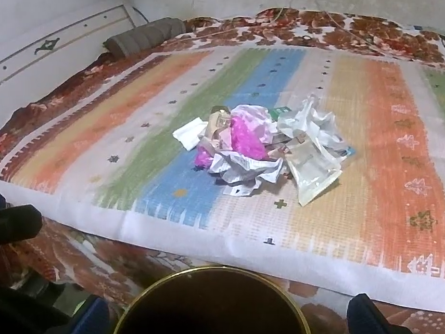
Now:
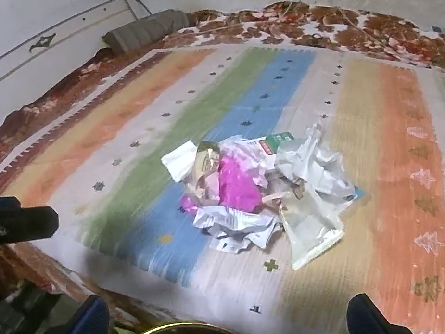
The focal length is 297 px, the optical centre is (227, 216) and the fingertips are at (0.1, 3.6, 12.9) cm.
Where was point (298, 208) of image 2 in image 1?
[301, 154]
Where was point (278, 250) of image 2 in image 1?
[285, 192]
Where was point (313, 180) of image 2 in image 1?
[312, 134]
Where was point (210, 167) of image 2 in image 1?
[223, 124]
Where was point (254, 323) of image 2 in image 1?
[268, 256]
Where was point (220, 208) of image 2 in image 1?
[233, 153]
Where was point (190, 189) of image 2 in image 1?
[207, 140]
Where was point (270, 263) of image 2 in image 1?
[279, 201]
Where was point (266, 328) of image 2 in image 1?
[279, 260]
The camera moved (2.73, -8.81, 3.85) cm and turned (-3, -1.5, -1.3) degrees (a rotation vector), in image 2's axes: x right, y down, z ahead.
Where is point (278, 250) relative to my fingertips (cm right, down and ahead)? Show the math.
In image 1: (285, 192)
Lens distortion: small
With the camera's turn undone = (285, 192) rotated by (3, 1.5, 1.3) degrees = (294, 178)
Shift in y = 178 - 250 = -72 px
Pixels from centre = 178 - 216 = -38 px
Depth = (focal length * move down - pixels from centre * move ahead) / shift = (297 * (-8.81) - (-38) * 3.85) / (-72) = (-2616.57 - (-146.3)) / (-72) = -2470.27 / (-72) = 34.3 cm
Right of the camera ≈ 6.0 cm
Down from the camera ≈ 4.1 cm
Offset = (right, down, depth) - fingertips = (6.0, 4.1, 34.3) - (0.1, 3.6, 12.9) = (5.9, 0.5, 21.4) cm
If I closed now, would that point be between the fingertips? no
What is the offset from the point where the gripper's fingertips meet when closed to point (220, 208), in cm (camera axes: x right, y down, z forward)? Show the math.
In image 1: (233, 153)
Lens distortion: small
With the camera's turn undone = (233, 153) rotated by (3, 1.5, 1.3) degrees = (243, 137)
Shift in y = 137 - 208 = -71 px
Pixels from centre = 137 - 216 = -79 px
Depth = (focal length * move down - pixels from centre * move ahead) / shift = (297 * (-8.81) - (-79) * 3.85) / (-71) = (-2616.57 - (-304.15)) / (-71) = -2312.42 / (-71) = 32.6 cm
Right of the camera = (x - centre x) * depth / focal length = (220 - 227) * 32.6 / 297 = -0.8 cm
Down from the camera = (y - centre y) * depth / focal length = (208 - 216) * 32.6 / 297 = -0.9 cm
Offset = (right, down, depth) - fingertips = (-0.8, -0.9, 32.6) - (0.1, 3.6, 12.9) = (-0.9, -4.5, 19.7) cm
If I closed now, would that point be between the fingertips? no
